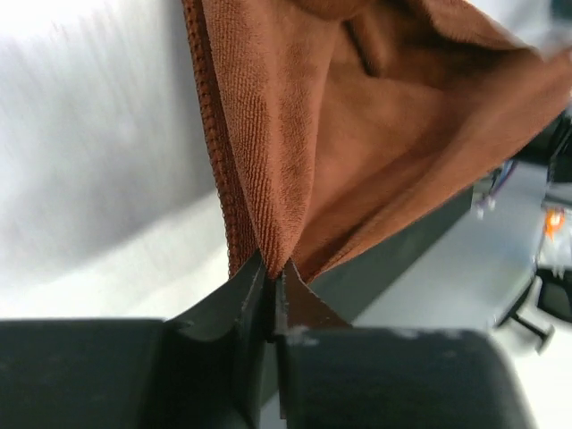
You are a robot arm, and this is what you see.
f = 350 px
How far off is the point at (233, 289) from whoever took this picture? About 9.9 cm.
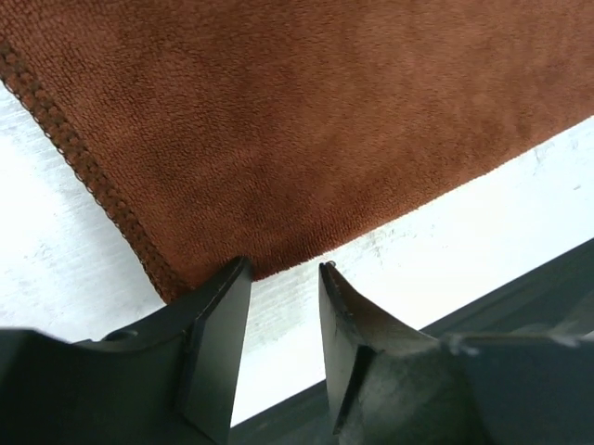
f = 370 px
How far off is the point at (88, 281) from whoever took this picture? About 13.9 cm.
